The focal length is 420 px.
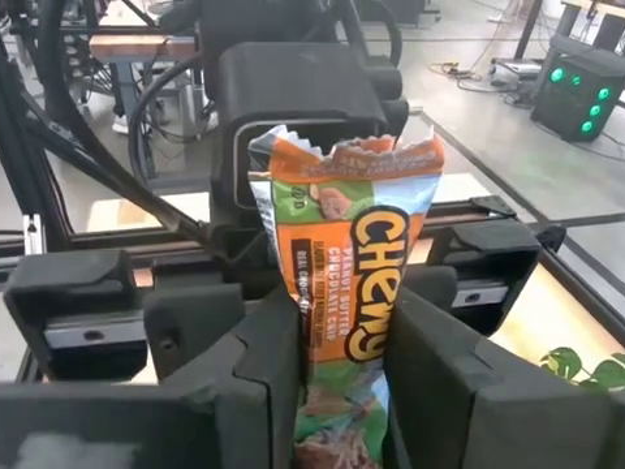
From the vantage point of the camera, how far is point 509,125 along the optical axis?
11.249ft

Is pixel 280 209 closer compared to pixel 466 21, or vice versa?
pixel 280 209

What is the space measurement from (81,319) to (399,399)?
0.104m

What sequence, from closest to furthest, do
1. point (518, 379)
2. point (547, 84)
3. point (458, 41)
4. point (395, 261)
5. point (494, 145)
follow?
point (518, 379) → point (395, 261) → point (494, 145) → point (547, 84) → point (458, 41)

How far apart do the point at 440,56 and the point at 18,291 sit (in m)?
5.135

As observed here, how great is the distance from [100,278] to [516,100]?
432.4 centimetres

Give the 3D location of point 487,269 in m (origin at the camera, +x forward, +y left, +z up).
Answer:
(0.159, -0.065, -0.013)

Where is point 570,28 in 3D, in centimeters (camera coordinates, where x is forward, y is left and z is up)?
(348.2, -210.8, 168.5)

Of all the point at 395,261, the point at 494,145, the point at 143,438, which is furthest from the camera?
the point at 494,145

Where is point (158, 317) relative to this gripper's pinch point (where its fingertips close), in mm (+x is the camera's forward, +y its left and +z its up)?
(14, 52, -7)

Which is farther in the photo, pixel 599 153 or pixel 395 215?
pixel 599 153

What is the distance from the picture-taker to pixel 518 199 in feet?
8.439

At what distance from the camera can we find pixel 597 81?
3.042 meters

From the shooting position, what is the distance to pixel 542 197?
8.593 ft

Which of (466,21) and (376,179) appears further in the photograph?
(466,21)

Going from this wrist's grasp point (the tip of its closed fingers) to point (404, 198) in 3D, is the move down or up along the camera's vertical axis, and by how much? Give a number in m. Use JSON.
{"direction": "up", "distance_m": 0.024}

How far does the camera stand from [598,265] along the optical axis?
2.168 metres

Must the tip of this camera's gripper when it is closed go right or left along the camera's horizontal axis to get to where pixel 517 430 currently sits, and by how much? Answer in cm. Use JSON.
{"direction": "right", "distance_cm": 1.7}

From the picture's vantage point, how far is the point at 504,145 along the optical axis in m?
3.149

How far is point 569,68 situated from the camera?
128.09 inches

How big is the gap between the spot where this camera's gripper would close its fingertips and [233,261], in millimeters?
51

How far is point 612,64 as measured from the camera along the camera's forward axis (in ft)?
10.036

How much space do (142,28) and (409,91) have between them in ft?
9.082

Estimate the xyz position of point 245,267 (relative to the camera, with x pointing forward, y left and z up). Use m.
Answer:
(0.146, 0.023, -0.011)

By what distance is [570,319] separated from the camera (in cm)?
60.6

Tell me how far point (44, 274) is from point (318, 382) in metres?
0.089
